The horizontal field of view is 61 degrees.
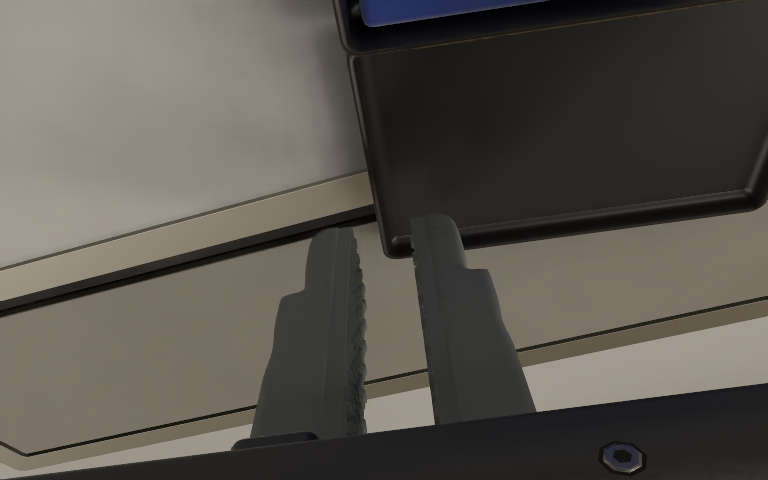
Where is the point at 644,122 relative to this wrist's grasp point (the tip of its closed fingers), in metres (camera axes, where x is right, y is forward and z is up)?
(0.066, 0.005, 0.034)

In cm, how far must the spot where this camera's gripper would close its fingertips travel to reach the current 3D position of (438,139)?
3.3

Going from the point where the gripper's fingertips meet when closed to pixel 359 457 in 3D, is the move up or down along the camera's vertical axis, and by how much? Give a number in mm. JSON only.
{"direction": "down", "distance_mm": 20}

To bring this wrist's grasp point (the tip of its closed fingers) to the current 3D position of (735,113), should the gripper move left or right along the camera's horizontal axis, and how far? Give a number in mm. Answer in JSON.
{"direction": "right", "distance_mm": 89}

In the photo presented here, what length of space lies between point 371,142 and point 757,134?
0.103 m

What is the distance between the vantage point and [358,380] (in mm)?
122

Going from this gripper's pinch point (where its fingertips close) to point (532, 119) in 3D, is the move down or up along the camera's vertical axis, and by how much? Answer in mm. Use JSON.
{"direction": "up", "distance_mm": 34}

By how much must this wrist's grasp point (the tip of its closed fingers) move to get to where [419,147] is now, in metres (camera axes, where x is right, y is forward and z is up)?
(0.008, 0.006, 0.028)

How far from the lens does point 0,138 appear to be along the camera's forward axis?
0.163 metres

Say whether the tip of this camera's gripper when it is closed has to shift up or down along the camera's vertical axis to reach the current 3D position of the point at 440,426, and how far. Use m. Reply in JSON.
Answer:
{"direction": "down", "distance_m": 0.017}

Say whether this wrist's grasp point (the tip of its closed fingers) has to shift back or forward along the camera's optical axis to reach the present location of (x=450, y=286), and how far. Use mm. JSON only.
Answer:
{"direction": "back", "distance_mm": 38}

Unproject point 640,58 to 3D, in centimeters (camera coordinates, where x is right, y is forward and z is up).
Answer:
(6.0, 15.5, 4.3)

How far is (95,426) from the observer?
0.284 metres

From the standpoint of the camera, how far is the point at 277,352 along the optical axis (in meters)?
0.116

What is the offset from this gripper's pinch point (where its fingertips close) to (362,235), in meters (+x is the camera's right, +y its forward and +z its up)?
(-0.007, 0.037, 0.006)

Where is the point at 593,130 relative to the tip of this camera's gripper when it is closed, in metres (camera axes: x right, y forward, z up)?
(0.053, 0.006, 0.032)

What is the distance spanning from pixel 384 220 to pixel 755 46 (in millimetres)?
100

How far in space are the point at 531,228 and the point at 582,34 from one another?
61mm

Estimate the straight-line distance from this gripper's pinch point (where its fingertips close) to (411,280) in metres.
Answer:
0.058

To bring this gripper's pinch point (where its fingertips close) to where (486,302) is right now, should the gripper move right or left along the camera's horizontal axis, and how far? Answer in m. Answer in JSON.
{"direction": "right", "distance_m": 0.018}
